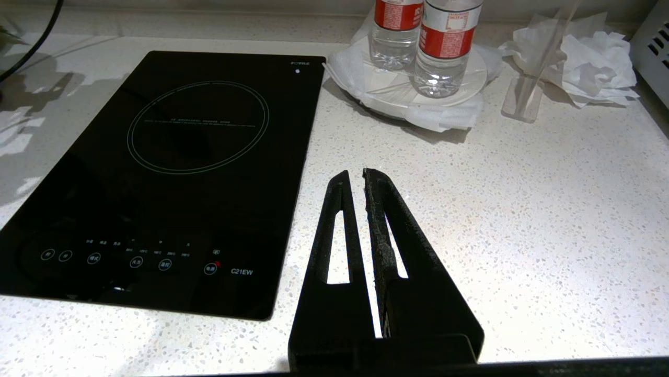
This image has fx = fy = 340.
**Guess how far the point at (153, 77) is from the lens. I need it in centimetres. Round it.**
The camera is 52 cm from the point at (153, 77).

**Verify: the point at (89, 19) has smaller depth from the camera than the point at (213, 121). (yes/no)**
No

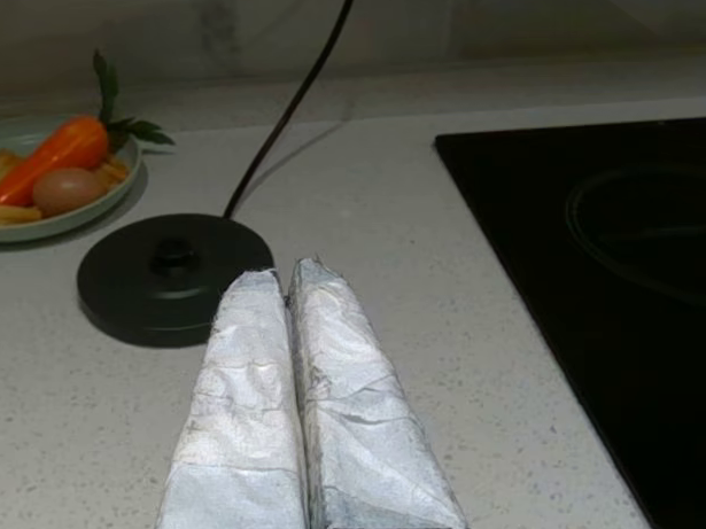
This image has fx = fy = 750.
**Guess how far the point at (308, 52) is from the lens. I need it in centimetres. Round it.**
The camera is 70 cm from the point at (308, 52).

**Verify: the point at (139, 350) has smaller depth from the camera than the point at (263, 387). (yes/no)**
No

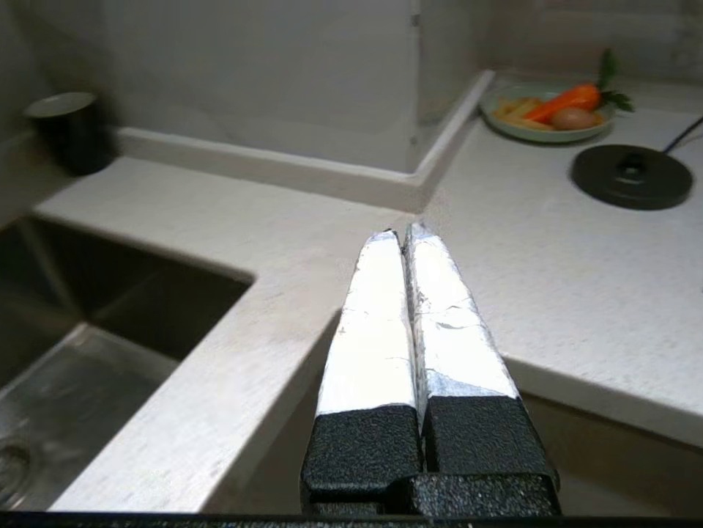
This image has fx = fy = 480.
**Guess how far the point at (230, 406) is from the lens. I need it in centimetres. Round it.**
The camera is 37 cm from the point at (230, 406).

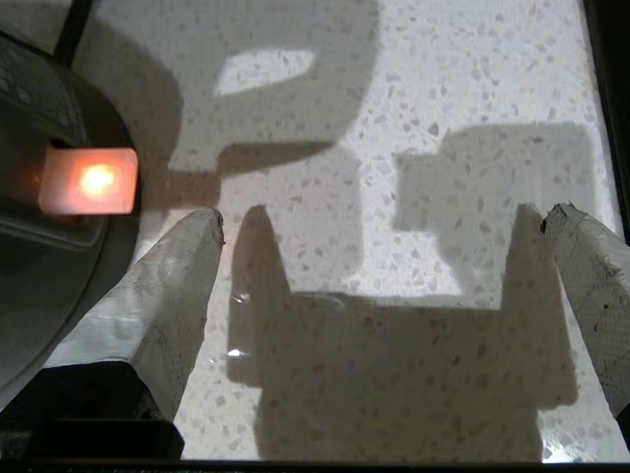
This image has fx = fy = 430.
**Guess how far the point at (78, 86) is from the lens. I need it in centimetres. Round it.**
The camera is 15 cm from the point at (78, 86).

